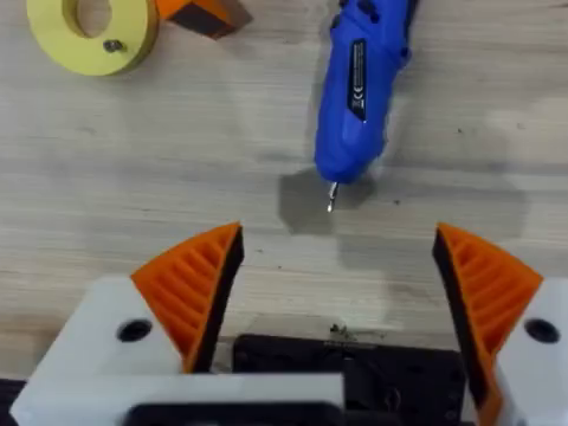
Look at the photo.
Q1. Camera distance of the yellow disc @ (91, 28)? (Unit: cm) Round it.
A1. 34 cm

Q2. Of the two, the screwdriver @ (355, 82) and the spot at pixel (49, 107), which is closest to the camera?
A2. the screwdriver @ (355, 82)

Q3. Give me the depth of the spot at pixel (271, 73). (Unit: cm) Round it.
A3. 33 cm

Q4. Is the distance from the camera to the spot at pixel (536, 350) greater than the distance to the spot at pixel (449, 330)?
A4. no

